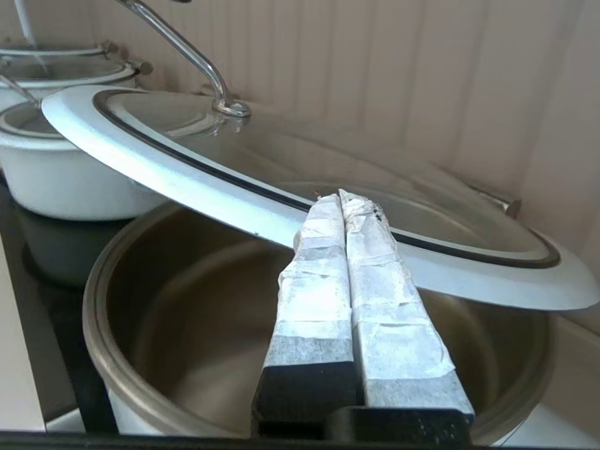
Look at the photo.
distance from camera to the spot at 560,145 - 34.6 cm
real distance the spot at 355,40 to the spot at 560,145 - 27.7 cm
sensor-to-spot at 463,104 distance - 41.1 cm
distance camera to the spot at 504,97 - 37.6 cm
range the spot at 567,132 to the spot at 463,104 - 10.5 cm
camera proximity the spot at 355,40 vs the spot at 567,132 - the spot at 567,132
